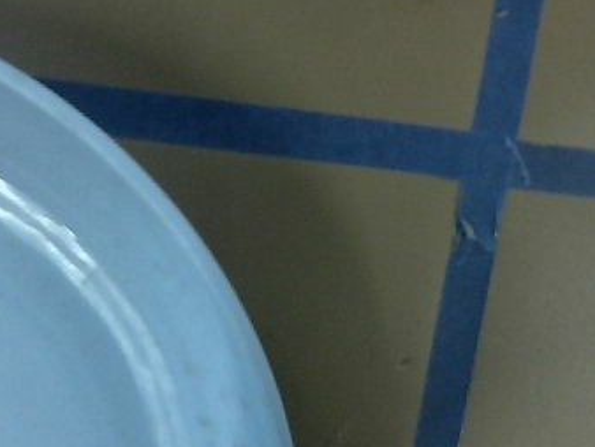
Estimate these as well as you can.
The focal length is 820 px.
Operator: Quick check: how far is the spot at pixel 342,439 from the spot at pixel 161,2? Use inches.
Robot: 3.9 inches
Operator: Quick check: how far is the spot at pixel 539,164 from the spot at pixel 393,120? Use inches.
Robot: 1.2 inches
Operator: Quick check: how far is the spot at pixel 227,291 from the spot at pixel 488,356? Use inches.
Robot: 2.3 inches
